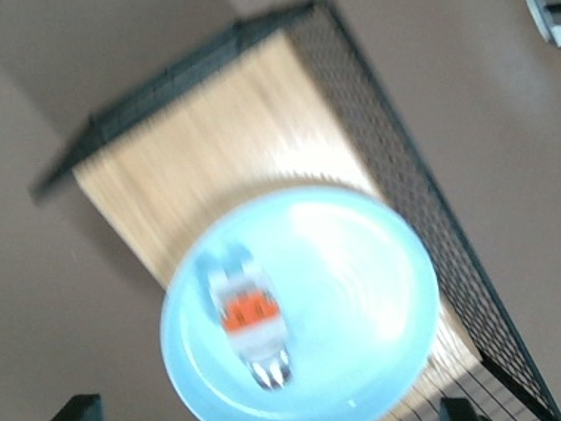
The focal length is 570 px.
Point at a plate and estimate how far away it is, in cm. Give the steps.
Position in the image: (347, 272)
Endpoints: (161, 319), (436, 319)
Apparent span = 436 - 161 = 275 px
True span ≈ 18.1 cm
Distance from the camera = focal length · true span / apparent span = 570 · 18.1 / 275 = 37.5 cm
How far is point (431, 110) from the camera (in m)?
0.536
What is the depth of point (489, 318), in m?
0.433
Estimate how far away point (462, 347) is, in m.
0.421
